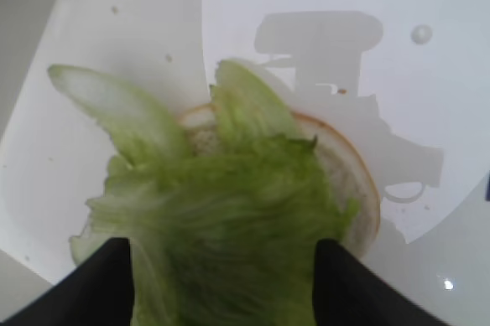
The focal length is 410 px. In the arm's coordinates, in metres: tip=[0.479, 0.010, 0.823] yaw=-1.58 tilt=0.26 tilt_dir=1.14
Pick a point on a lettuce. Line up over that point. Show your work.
Lettuce: at (224, 228)
Spot straight below the gripper: (227, 259)
Error right in the image ≈ -0.001 m
Error up in the image ≈ 0.010 m
Image right, in the arm's axes = (cos(yaw), sin(yaw)) = (cos(-1.58), sin(-1.58)) = (-0.009, -1.000)
Image up, in the arm's axes = (-sin(yaw), cos(yaw)) = (1.000, -0.009)
Move = error right · image right + error up · image up = -0.001 · (-0.009, -1.000) + 0.010 · (1.000, -0.009) = (0.010, 0.001) m
Goal = tip + move = (0.479, 0.010) + (0.010, 0.001) = (0.489, 0.011) m
Distance to move = √(0.010² + 0.001²) = 0.010 m
Lined up to begin with (within 0.02 m)? 0.010 < 0.02, so yes
